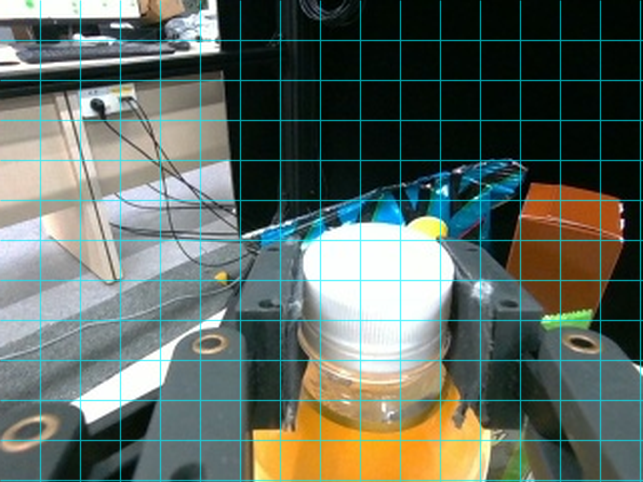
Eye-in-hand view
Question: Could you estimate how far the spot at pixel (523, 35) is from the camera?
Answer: The spot at pixel (523, 35) sits about 88.0 centimetres away.

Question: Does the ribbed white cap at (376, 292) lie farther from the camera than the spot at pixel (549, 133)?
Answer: No.

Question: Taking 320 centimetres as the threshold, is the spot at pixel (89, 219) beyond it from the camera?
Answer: No.

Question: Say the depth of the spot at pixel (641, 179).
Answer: I'd estimate 83.6 centimetres.

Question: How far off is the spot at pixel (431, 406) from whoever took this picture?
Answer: Maybe 7.8 centimetres.

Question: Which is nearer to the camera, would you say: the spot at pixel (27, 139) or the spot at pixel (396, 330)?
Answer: The spot at pixel (396, 330), I think.

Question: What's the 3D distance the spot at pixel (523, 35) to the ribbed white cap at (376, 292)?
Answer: 100.2 centimetres or so.

